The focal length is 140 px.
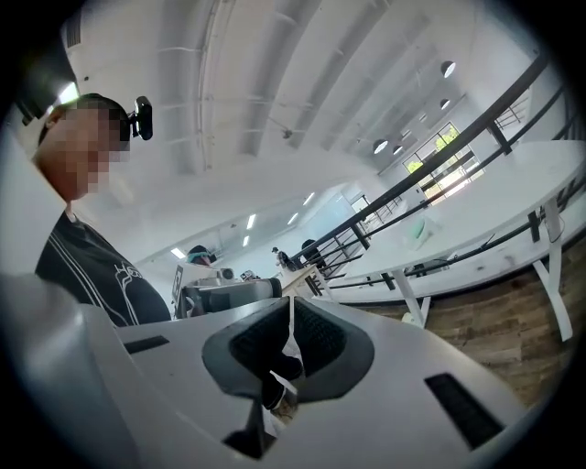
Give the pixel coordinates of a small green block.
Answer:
(419,231)

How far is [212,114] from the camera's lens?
179.2 cm

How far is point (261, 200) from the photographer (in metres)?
3.510

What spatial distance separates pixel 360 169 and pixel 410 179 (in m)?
6.785

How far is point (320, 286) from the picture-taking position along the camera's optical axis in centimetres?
294.6

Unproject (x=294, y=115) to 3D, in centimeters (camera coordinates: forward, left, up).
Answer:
(329.2, -4.5, 334.7)

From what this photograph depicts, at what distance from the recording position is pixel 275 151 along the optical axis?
4133mm

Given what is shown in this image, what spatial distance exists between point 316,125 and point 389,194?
444.3cm

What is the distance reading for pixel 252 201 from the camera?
3374 millimetres

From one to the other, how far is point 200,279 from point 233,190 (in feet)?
11.379

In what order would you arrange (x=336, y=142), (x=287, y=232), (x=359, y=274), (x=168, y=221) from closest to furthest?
(x=359, y=274)
(x=168, y=221)
(x=336, y=142)
(x=287, y=232)

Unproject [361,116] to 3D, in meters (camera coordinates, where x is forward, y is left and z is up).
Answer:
(4.196, -2.704, 4.565)

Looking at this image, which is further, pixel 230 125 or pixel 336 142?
pixel 336 142

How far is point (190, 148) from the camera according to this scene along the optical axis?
217.9 centimetres

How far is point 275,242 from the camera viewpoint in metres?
8.348

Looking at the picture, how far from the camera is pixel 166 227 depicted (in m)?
2.251

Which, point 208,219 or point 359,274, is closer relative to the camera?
point 359,274

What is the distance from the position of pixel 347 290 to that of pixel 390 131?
8430 millimetres
